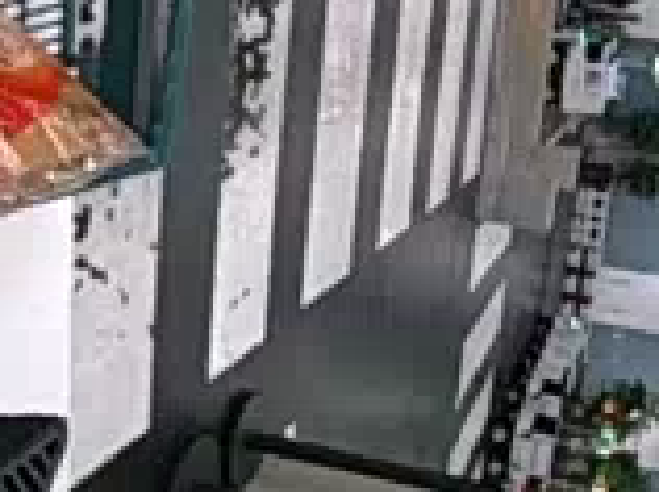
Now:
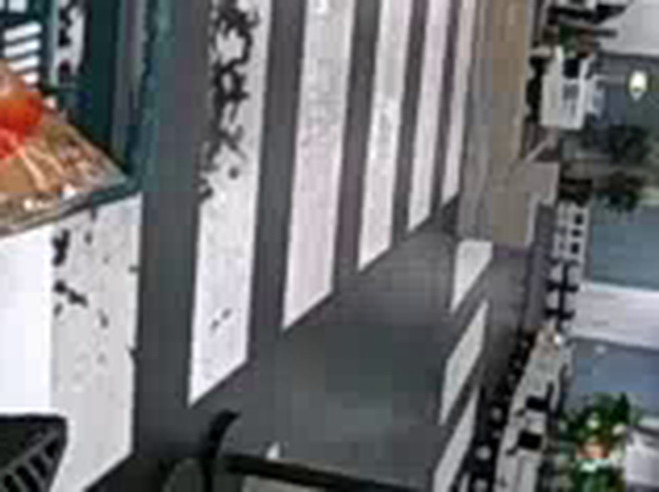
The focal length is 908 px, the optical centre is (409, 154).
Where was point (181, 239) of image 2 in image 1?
[201, 217]
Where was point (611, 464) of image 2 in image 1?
[625, 450]
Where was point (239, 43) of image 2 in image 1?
[262, 22]
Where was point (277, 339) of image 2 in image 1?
[296, 318]
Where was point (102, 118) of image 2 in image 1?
[123, 94]
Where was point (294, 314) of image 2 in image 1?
[313, 293]
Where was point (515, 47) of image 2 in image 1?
[537, 31]
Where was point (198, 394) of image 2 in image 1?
[216, 371]
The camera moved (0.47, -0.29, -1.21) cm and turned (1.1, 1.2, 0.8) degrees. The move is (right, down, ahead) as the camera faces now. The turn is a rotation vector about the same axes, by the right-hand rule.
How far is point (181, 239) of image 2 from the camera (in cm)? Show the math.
In image 1: (201, 217)
Lens distortion: small
With the camera's turn undone = (201, 217) rotated by (-1.1, -1.2, -0.8) degrees = (182, 238)
Disparity in x = 182 - 181 = 1 px, too small to triangulate
Depth by eye ≈ 251.1 cm
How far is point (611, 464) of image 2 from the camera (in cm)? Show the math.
In image 1: (625, 450)
Lens distortion: small
With the camera's turn undone = (625, 450) rotated by (-1.1, -1.2, -0.8) degrees = (611, 465)
Disparity in y = 465 - 464 = 1 px, too small to triangulate
Depth by eye ≈ 1007.1 cm
